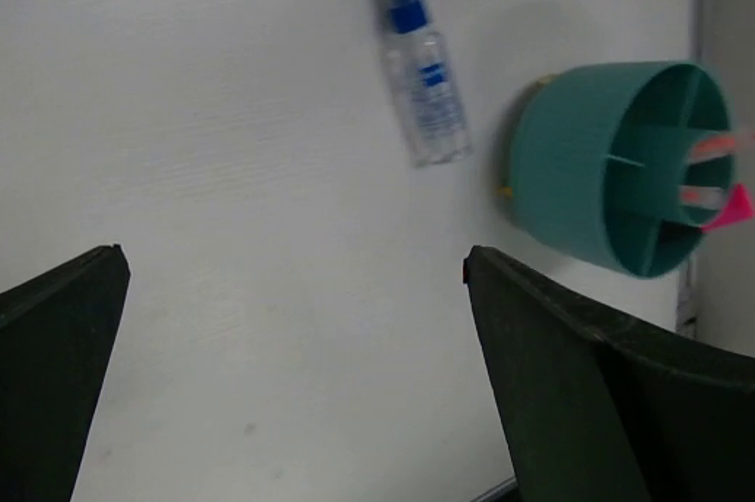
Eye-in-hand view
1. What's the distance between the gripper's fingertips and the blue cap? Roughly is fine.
25 centimeters
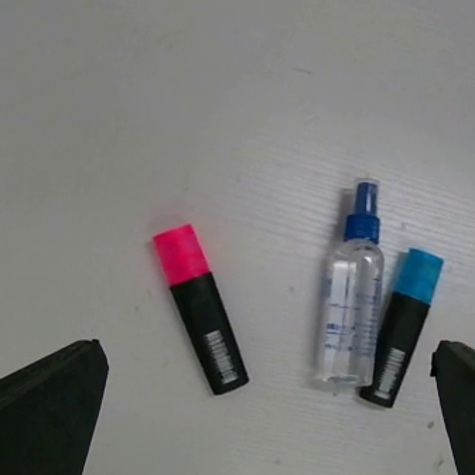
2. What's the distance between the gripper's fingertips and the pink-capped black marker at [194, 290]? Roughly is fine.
19 centimeters
